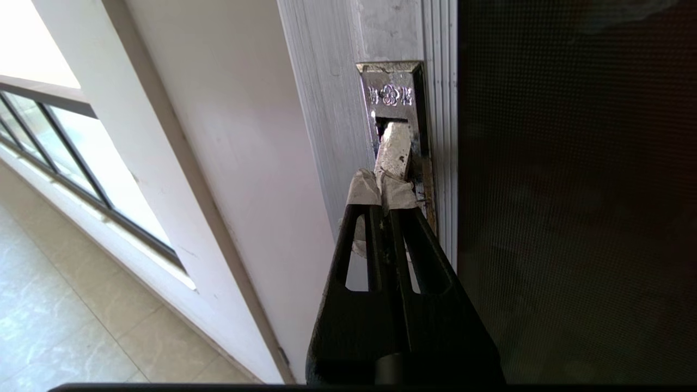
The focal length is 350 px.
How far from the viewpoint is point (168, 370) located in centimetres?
177.9

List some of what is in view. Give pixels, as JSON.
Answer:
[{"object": "silver metal latch", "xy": [394, 116]}, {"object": "silver-framed dark glass door", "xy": [572, 190]}]

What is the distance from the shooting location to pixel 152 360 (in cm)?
184.9
